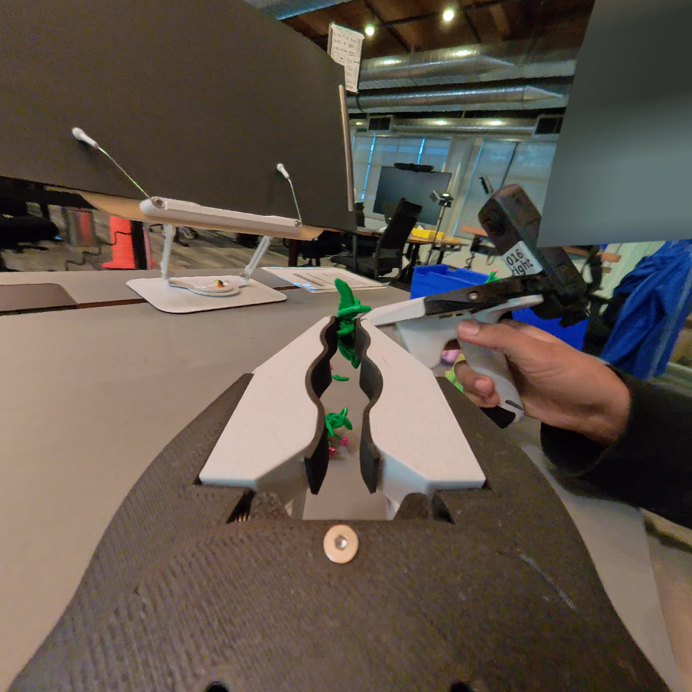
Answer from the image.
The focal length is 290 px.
**Which is closer: the point at x=560, y=444, the point at x=271, y=373?
A: the point at x=271, y=373
B: the point at x=560, y=444**
A: the point at x=271, y=373

**What is the true 3D distance from the point at x=560, y=444 to the point at x=431, y=34?
A: 12.650 m
B: 5.985 m**
B: 5.985 m

**Along the camera's optical axis, how much farther is the point at x=383, y=51 than the point at x=151, y=102?
A: 0.989 m
B: 4.405 m
C: 1.628 m
D: 2.678 m**
B: 4.405 m

**Find the depth of the point at x=431, y=34.
A: 2.158 m
B: 4.096 m
C: 7.774 m
D: 1.137 m**
B: 4.096 m

**Distance of the point at x=70, y=39 from the lens?
A: 0.687 m
B: 0.453 m
C: 0.299 m
D: 0.197 m**
C: 0.299 m

**Find the depth of the point at x=412, y=49.
A: 8.995 m
B: 4.425 m**
B: 4.425 m

**How far apart, point to point, are the point at x=271, y=373 and the point at x=412, y=49?
A: 6.347 m
B: 11.954 m**
A: 6.347 m

**How far does the point at x=70, y=39 sit from the point at x=151, y=102?
A: 0.075 m
B: 0.133 m**
A: 0.075 m

